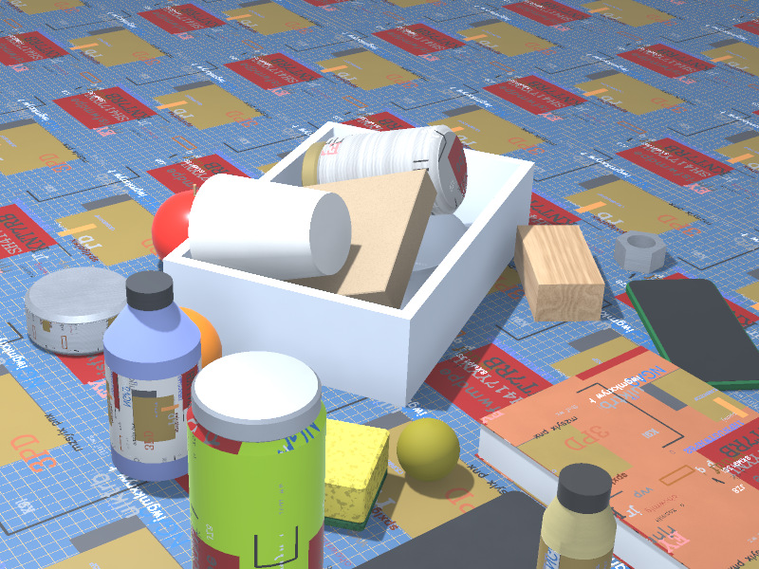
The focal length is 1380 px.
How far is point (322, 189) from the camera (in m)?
1.138
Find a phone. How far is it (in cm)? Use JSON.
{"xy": [696, 331], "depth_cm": 110.3}
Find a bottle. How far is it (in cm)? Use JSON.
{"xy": [579, 521], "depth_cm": 77.3}
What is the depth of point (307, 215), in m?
0.999
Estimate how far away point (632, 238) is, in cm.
122.0
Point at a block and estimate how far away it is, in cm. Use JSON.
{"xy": [558, 273], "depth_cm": 112.2}
